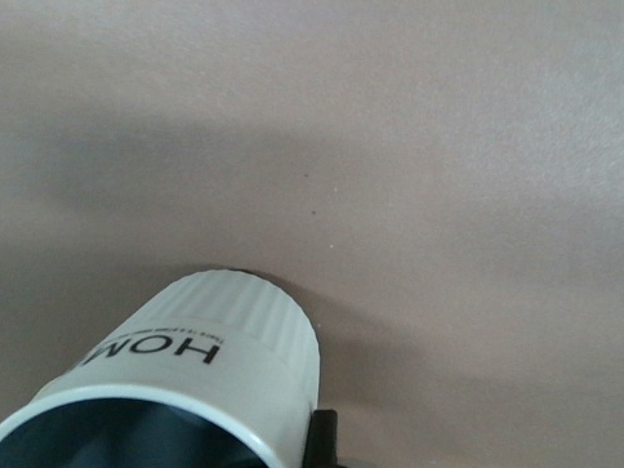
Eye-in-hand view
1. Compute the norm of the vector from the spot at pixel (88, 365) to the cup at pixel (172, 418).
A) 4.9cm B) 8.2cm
B
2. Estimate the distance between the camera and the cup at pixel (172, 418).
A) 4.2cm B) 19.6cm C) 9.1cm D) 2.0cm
B
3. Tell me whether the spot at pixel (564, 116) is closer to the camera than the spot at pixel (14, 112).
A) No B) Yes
B
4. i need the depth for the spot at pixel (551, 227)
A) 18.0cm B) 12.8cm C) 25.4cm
A
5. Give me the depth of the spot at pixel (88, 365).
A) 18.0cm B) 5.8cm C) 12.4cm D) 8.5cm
C
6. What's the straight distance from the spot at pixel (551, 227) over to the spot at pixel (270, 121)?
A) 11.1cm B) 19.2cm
A
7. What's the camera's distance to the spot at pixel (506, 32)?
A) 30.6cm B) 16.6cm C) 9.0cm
B
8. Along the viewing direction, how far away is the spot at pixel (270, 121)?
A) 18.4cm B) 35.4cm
A
